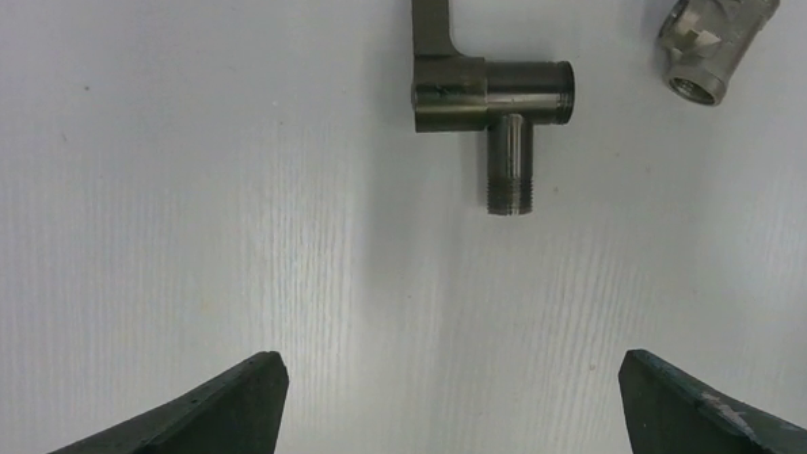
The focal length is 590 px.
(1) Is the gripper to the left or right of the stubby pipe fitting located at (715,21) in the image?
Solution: left
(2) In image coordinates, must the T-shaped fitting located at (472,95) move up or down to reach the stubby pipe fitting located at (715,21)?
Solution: up
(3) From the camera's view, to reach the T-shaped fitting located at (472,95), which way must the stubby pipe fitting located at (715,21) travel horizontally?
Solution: left
